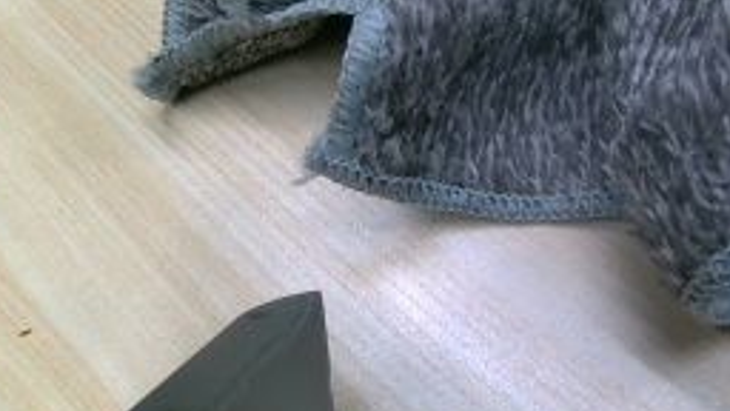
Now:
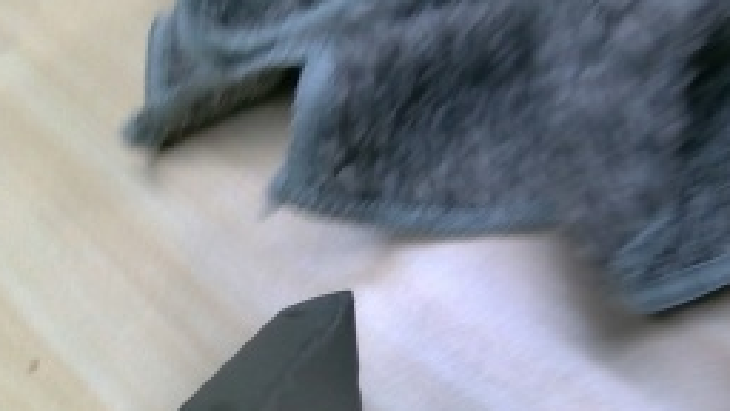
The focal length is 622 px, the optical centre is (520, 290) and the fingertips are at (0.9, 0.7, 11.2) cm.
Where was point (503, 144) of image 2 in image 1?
[559, 124]
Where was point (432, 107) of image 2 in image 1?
[486, 76]
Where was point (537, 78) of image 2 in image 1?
[601, 55]
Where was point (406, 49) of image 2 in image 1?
[467, 10]
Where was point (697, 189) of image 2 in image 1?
out of view
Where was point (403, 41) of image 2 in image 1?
[464, 0]
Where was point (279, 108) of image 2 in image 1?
[308, 64]
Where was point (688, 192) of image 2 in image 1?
out of view
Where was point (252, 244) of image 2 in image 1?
[276, 212]
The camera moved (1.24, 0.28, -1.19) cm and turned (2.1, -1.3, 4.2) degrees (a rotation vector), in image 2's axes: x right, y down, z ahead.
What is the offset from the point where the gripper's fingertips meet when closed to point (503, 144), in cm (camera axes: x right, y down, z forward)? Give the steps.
Same point in image 1: (559, 124)
Lens distortion: small
With the camera's turn undone = (559, 124) rotated by (-2.1, 1.3, -4.2) degrees = (561, 145)
Disparity in x = 561 - 503 = 58 px
Pixels from centre = 561 - 520 = 41 px
Depth = (focal length * move right - pixels from centre * move ahead) / disparity = (622 * 1.24 - 41 * (-1.19)) / 58 = (771.28 - (-48.79)) / 58 = 820.07 / 58 = 14.1 cm
Right of the camera = (x - centre x) * depth / focal length = (503 - 520) * 14.1 / 622 = -0.4 cm
Down from the camera = (y - centre y) * depth / focal length = (144 - 290) * 14.1 / 622 = -3.3 cm
From the fingertips = (right, down, depth) - fingertips = (-0.4, -3.3, 14.1) - (0.9, 0.7, 11.2) = (-1.3, -4.0, 2.9) cm
Is that point where the fingertips would close? no
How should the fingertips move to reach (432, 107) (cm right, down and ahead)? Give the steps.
Same point in image 1: (486, 76)
Lens distortion: small
With the camera's turn undone = (486, 76) rotated by (-2.1, 1.3, -4.2) degrees = (486, 104)
Disparity in x = 486 - 432 = 54 px
Pixels from centre = 486 - 520 = -34 px
Depth = (focal length * move right - pixels from centre * move ahead) / disparity = (622 * 1.24 - (-34) * (-1.19)) / 54 = (771.28 - 40.46) / 54 = 730.82 / 54 = 13.5 cm
Right of the camera = (x - centre x) * depth / focal length = (432 - 520) * 13.5 / 622 = -1.9 cm
Down from the camera = (y - centre y) * depth / focal length = (107 - 290) * 13.5 / 622 = -4.0 cm
From the fingertips = (right, down, depth) - fingertips = (-1.9, -4.0, 13.5) - (0.9, 0.7, 11.2) = (-2.8, -4.7, 2.3) cm
Is that point where the fingertips would close? no
